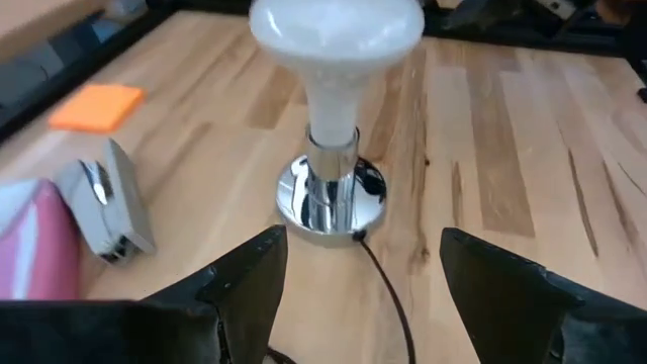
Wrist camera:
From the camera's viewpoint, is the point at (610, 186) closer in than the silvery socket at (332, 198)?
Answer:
No
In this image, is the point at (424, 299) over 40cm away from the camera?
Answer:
No
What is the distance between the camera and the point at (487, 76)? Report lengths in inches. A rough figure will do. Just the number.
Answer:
17
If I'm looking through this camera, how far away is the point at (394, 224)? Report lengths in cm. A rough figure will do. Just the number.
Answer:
28
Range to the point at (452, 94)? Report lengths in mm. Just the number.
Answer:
403
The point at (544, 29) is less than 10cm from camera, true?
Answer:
No
